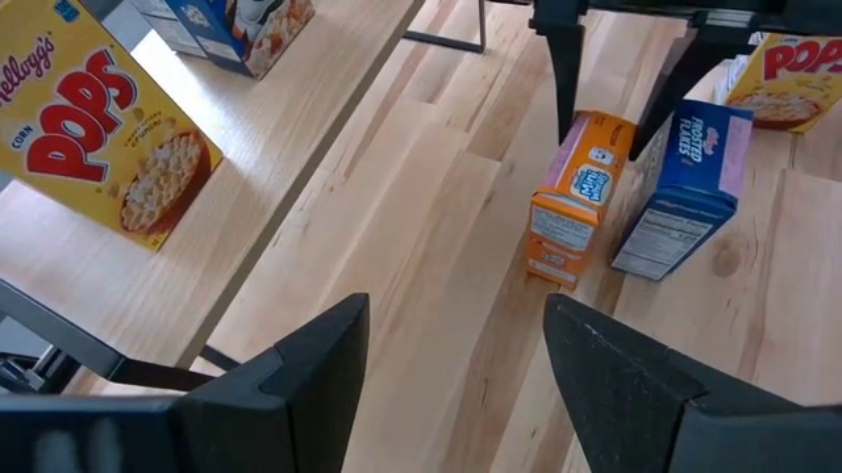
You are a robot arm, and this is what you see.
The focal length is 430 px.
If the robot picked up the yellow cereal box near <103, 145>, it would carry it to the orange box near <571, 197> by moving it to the right in the frame.
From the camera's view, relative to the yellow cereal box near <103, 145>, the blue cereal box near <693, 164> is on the right.
